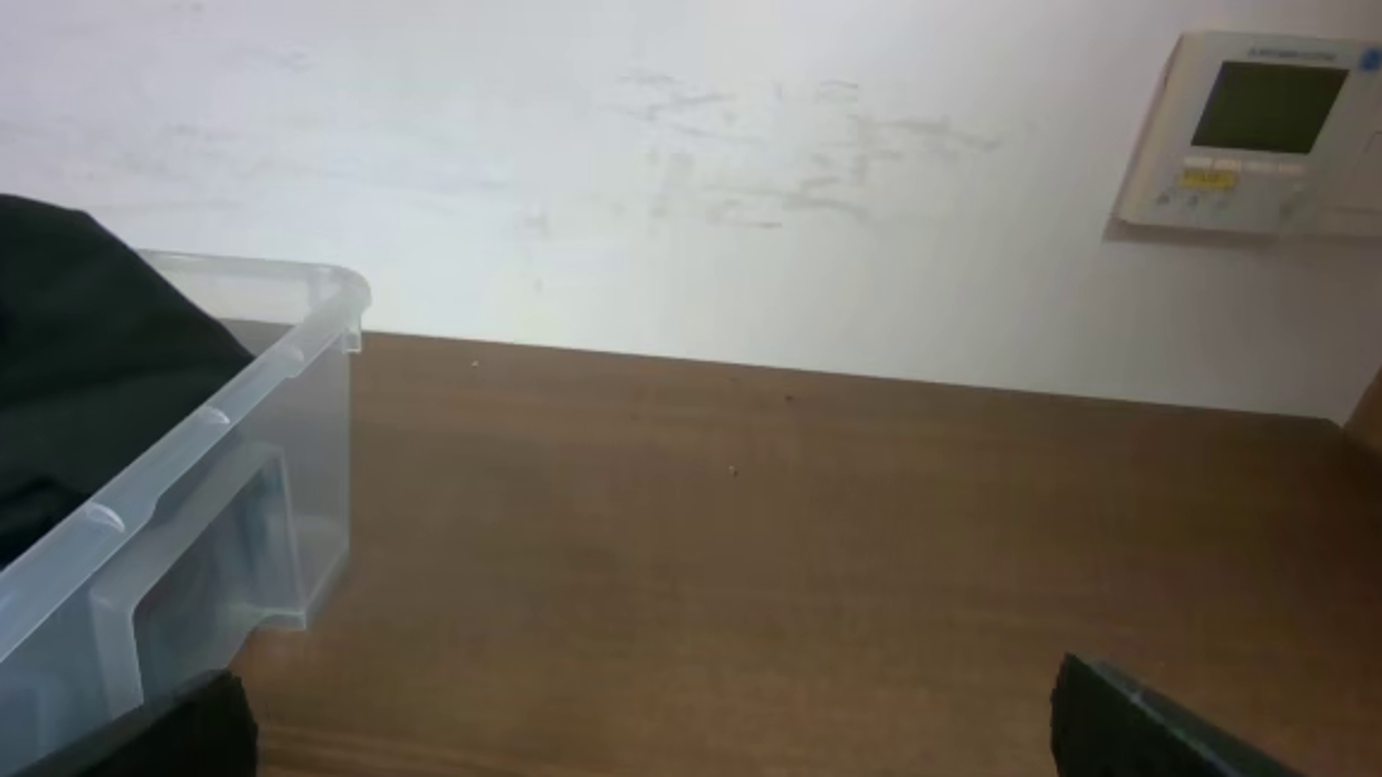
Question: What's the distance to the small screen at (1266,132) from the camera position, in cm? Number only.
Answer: 51.7

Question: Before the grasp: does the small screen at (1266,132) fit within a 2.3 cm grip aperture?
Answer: no

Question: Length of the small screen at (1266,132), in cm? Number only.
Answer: 7.9

